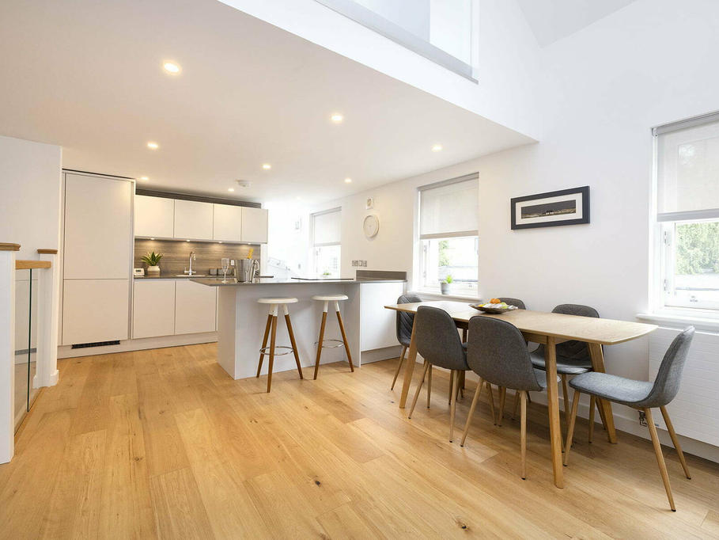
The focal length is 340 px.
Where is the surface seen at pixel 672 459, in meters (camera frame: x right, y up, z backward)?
(1.96, -1.19, -2.14)

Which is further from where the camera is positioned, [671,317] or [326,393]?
[326,393]

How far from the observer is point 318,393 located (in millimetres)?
3132

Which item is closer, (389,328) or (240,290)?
(240,290)

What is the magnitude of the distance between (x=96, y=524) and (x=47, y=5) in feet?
7.67

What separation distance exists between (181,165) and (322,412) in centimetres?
319

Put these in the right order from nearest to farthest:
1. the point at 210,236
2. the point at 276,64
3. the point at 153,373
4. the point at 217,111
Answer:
1. the point at 276,64
2. the point at 217,111
3. the point at 153,373
4. the point at 210,236

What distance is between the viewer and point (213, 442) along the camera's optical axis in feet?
7.36

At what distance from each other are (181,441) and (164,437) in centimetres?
14

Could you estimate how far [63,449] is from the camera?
2120mm

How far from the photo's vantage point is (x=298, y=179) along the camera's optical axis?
4667 millimetres

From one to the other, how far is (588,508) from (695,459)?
1.12m

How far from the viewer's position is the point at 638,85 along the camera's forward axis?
250 centimetres

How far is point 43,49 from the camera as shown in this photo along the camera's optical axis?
73.6 inches

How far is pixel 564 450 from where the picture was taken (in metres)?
2.21

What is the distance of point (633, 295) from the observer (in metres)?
2.51

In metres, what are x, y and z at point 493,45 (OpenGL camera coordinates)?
(1.11, 1.85, -2.82)

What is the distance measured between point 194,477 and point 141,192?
4574 mm

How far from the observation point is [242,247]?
5976 mm

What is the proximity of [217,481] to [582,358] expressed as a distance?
2.62m

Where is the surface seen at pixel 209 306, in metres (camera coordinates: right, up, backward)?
(-2.23, -0.54, -5.11)

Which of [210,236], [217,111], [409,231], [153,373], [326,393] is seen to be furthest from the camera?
[210,236]

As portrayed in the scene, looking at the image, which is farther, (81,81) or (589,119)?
(589,119)
